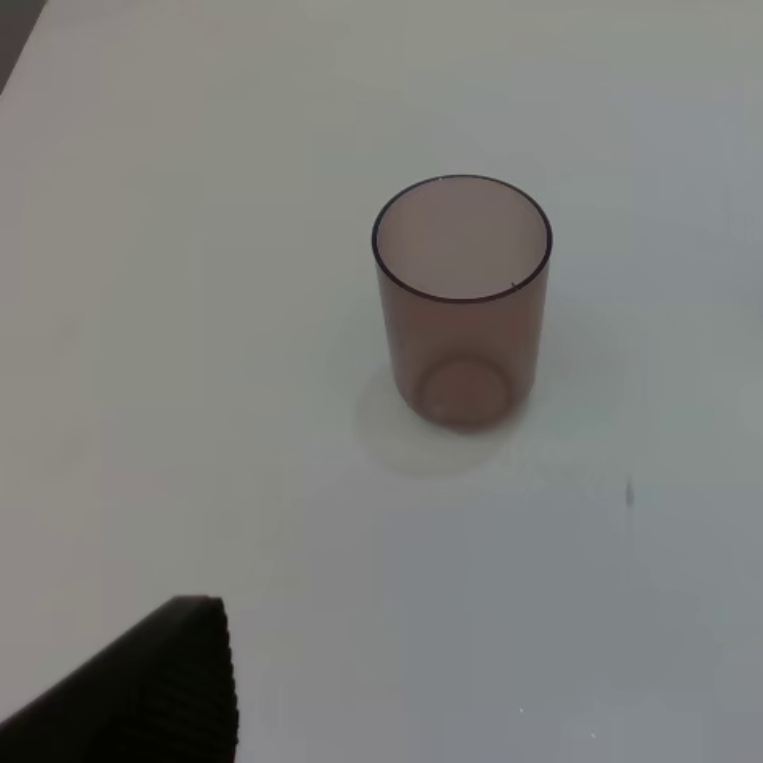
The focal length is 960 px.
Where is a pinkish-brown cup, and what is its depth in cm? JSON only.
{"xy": [463, 304], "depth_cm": 33.3}
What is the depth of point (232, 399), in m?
0.415
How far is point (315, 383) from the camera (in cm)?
42.2
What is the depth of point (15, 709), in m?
0.332
